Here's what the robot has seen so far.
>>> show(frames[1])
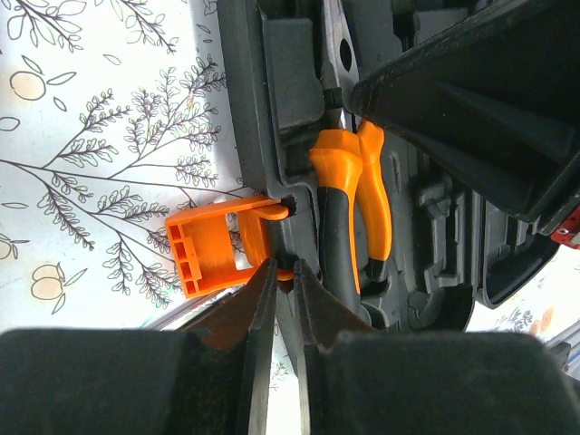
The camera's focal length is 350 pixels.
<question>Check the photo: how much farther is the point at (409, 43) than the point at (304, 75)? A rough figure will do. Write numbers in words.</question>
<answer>Four centimetres</answer>
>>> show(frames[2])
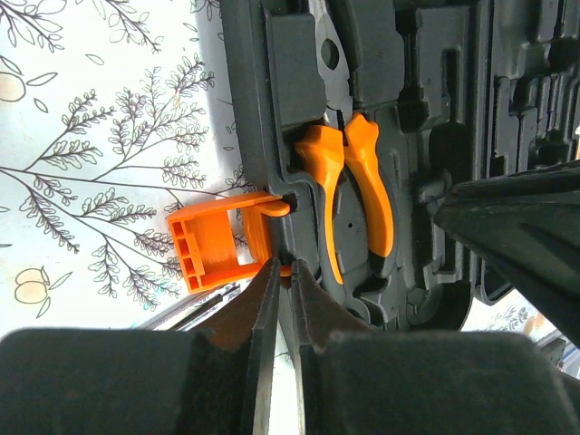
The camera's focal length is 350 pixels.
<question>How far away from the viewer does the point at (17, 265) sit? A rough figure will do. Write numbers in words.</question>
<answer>Twelve centimetres</answer>
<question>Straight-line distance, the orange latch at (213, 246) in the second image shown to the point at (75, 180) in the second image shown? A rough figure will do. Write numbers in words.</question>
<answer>Six centimetres</answer>
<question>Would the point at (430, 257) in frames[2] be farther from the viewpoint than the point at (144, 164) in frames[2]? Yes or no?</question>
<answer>Yes</answer>
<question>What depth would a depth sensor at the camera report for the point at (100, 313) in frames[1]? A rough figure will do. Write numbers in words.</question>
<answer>Fourteen centimetres</answer>
